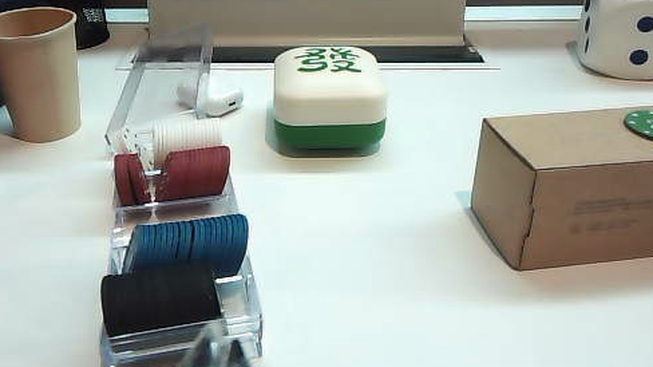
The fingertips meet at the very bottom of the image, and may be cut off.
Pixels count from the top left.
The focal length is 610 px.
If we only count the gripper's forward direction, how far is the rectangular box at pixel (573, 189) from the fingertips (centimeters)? 20.8
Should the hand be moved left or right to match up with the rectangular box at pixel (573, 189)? right
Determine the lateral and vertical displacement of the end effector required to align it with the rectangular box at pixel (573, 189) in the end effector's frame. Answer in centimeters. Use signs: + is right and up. [16.8, -11.3]
